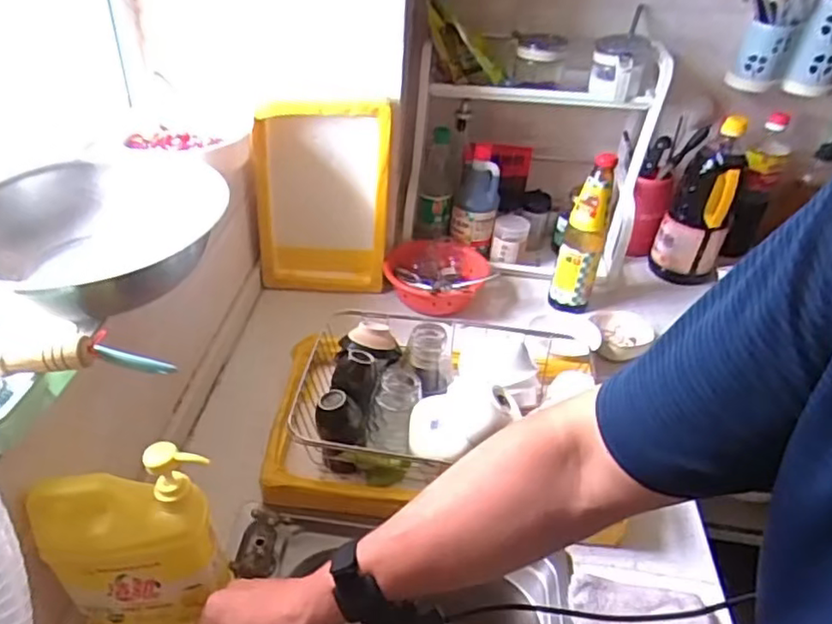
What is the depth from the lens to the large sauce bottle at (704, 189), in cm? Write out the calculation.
Opposite edges: (733, 114), (675, 283)
Real span parallel to the image plane ≈ 32.3 cm
Apparent span = √((733 − 675)² + (283 − 114)²) = 179 px
Focal length ≈ 640 px
Distance = focal length × real span ÷ apparent span = 640 × 32.3 ÷ 179 = 115.5 cm
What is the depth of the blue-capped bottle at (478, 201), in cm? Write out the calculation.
Opposite edges: (487, 159), (467, 245)
Real span parallel to the image plane ≈ 16.6 cm
Apparent span = √((487 − 467)² + (245 − 159)²) = 88 px
Distance = focal length × real span ÷ apparent span = 640 × 16.6 ÷ 88 = 120.7 cm
